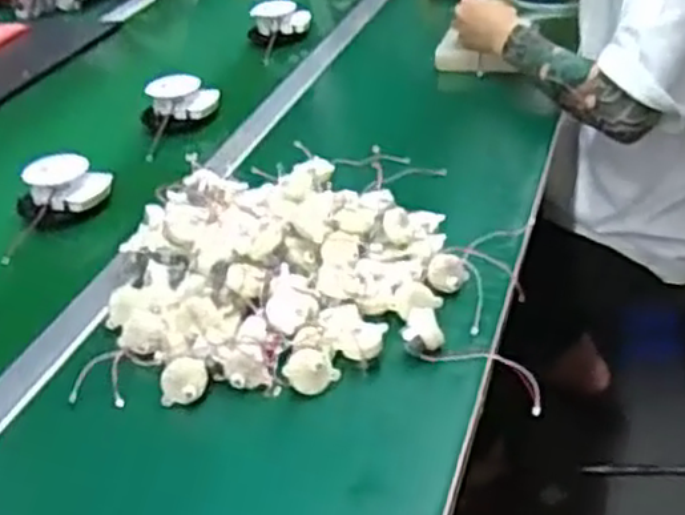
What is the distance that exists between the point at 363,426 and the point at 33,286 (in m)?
0.41

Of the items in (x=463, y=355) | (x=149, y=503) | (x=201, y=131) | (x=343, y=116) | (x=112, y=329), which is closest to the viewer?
(x=149, y=503)

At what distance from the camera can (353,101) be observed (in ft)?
5.29

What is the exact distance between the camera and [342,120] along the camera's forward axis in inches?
63.50

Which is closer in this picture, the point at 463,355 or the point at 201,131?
the point at 463,355

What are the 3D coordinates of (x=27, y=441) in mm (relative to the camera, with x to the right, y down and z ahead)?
(-227, 133, 711)

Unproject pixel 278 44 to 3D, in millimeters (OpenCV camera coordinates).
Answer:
(-94, -318, 1406)

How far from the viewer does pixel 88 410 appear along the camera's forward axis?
28.68 inches

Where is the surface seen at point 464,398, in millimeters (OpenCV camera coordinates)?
(91, 104, 686)

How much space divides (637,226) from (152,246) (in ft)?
2.03

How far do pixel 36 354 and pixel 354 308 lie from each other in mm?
269

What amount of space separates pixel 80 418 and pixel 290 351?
0.530 feet

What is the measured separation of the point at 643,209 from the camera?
115.2 centimetres

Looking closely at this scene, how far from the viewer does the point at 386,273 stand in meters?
0.80

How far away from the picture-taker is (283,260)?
787 millimetres

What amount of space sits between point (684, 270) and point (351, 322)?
628 millimetres

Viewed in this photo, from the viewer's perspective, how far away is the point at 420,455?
2.136ft

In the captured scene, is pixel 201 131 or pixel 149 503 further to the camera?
pixel 201 131

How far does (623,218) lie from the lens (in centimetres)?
116.6

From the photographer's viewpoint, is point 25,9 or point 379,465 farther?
point 25,9

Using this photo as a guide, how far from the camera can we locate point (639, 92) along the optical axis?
3.165 ft

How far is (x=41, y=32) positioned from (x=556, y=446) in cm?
108.2

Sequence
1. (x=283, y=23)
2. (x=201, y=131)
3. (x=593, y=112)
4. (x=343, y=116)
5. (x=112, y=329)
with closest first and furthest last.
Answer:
1. (x=112, y=329)
2. (x=593, y=112)
3. (x=201, y=131)
4. (x=283, y=23)
5. (x=343, y=116)
